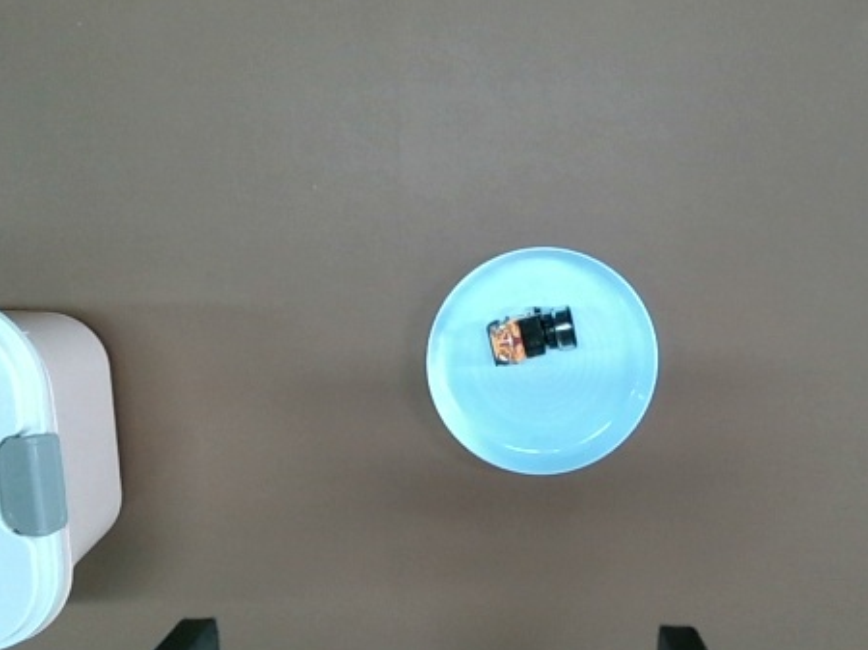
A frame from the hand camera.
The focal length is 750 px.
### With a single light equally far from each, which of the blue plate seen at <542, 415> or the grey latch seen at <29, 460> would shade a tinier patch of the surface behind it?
the grey latch

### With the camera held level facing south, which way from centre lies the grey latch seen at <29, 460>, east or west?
east

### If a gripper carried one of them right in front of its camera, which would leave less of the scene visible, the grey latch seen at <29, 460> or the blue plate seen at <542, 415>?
the blue plate

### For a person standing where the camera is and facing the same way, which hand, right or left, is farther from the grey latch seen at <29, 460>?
right

